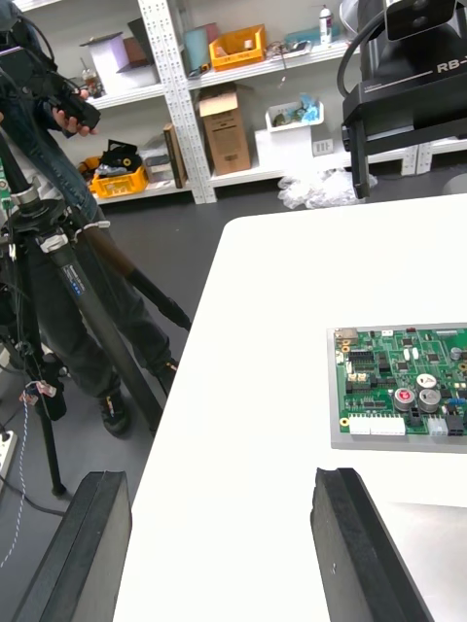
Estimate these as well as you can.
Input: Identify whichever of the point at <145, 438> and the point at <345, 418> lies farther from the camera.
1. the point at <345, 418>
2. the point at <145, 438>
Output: 2. the point at <145, 438>
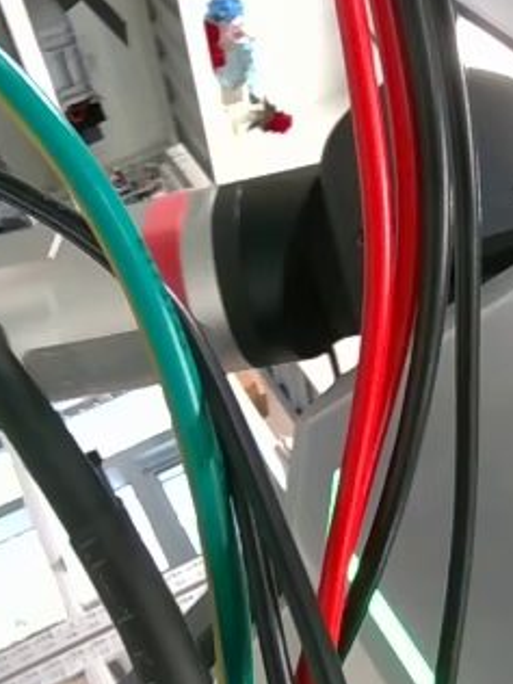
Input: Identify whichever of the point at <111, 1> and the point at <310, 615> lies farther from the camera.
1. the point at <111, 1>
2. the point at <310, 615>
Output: 1. the point at <111, 1>
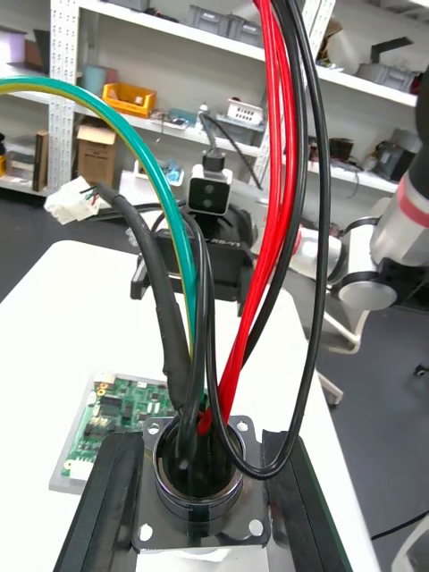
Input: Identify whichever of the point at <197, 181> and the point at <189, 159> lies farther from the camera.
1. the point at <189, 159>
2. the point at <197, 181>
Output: 1. the point at <189, 159>
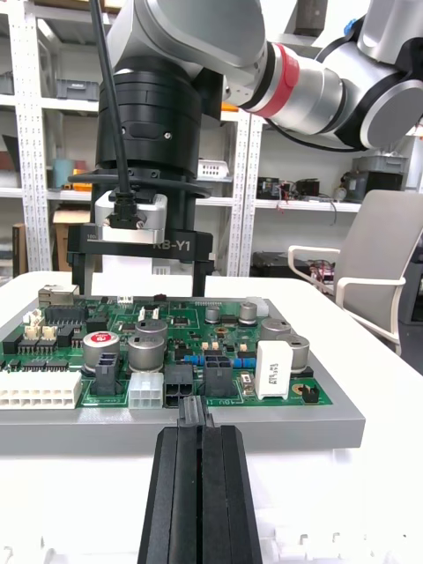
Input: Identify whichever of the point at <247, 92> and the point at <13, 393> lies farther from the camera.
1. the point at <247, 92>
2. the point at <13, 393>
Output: 1. the point at <247, 92>
